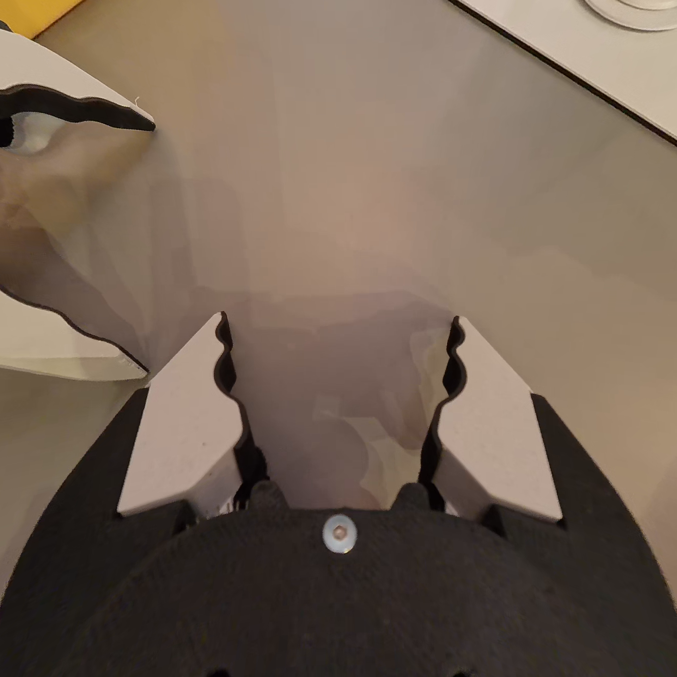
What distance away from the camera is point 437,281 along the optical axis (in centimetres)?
15.3

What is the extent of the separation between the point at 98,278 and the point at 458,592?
0.661 ft

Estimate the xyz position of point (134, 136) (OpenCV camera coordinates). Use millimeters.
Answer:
(-124, -122, 173)

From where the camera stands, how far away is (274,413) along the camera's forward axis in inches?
5.60

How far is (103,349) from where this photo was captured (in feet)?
0.403

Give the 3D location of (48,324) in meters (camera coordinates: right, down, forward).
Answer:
(-0.112, -0.006, 0.110)

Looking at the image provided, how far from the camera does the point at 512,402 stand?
0.081 m

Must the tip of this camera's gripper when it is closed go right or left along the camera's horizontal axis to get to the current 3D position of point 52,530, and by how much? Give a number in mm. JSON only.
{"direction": "left", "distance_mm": 54}

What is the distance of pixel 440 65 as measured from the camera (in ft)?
0.588

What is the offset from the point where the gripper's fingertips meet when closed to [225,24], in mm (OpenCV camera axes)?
(-75, -193, 35)

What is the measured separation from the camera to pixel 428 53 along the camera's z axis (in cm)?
18.1

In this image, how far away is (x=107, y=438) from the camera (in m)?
0.070

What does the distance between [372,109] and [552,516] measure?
0.698ft

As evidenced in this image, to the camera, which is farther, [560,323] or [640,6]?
[640,6]

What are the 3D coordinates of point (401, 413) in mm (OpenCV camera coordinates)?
(31, 37, 141)

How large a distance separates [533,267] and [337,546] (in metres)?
0.166

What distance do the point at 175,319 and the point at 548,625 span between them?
0.169 metres

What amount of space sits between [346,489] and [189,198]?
0.590 feet

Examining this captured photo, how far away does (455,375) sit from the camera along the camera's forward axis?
0.099 m

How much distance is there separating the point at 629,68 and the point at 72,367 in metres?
0.339

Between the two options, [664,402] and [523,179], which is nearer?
[664,402]

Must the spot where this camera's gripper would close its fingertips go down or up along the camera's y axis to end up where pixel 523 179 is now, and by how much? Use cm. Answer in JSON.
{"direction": "up", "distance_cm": 7.7}

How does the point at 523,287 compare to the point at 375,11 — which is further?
the point at 375,11

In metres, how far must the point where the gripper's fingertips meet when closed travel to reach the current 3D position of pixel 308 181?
0.080

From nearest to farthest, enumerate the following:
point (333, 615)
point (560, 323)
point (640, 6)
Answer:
point (333, 615)
point (560, 323)
point (640, 6)

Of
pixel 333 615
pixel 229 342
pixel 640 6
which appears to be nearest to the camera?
pixel 333 615

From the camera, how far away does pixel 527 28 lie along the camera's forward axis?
178 millimetres
